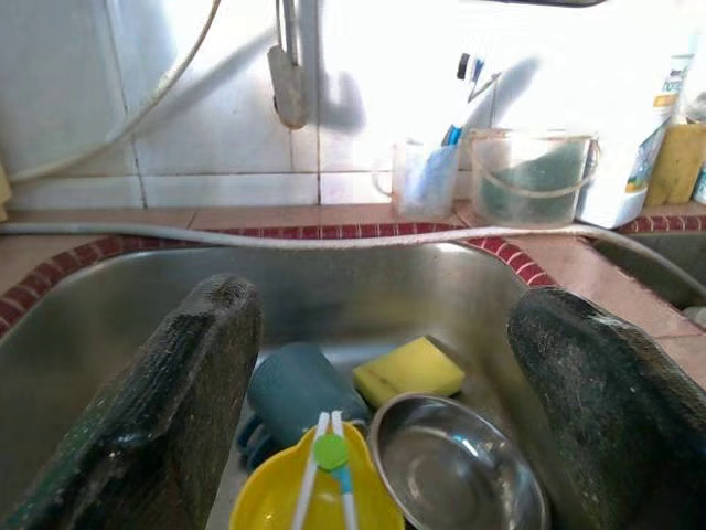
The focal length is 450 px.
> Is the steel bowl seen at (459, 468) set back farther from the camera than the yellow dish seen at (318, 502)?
yep
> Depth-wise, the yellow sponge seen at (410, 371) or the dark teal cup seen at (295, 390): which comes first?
the dark teal cup
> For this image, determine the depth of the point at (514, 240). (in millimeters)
425 millimeters
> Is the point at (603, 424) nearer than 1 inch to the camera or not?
nope
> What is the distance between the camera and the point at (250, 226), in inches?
17.6 inches
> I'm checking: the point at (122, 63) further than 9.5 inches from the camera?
yep
